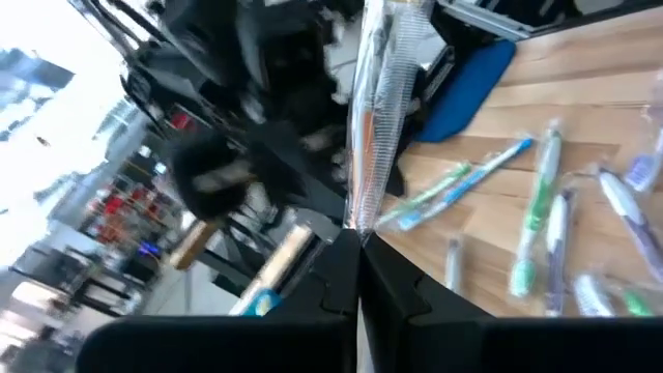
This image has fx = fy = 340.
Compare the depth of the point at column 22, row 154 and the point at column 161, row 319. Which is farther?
the point at column 22, row 154
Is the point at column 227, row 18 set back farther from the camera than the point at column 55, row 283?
nope
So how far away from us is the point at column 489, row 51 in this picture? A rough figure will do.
57 cm
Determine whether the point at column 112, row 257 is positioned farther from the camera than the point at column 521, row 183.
yep
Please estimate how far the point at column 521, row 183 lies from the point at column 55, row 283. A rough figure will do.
472 cm
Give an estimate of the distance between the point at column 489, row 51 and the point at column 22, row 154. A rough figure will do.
459 cm
